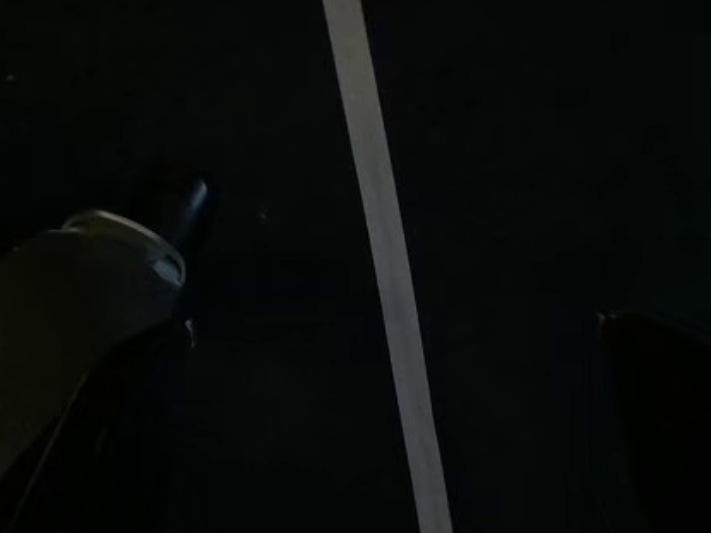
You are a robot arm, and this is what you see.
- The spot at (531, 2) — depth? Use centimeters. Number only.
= 59.6
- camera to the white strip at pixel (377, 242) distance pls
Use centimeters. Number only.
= 60.9
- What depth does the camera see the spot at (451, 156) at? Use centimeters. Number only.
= 60.9
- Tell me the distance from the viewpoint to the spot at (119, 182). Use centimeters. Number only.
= 58.3
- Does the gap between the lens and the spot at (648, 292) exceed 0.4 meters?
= yes
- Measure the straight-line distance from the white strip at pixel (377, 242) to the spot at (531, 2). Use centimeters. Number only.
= 25.0
